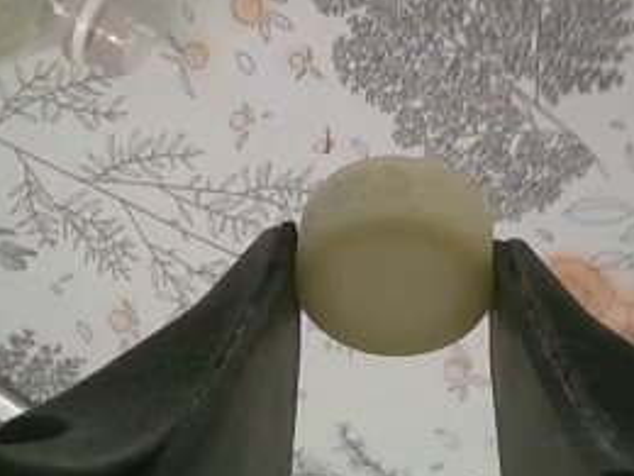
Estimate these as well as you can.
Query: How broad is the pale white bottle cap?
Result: Approximately 1 inch
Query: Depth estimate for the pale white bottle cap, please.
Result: Approximately 5 inches
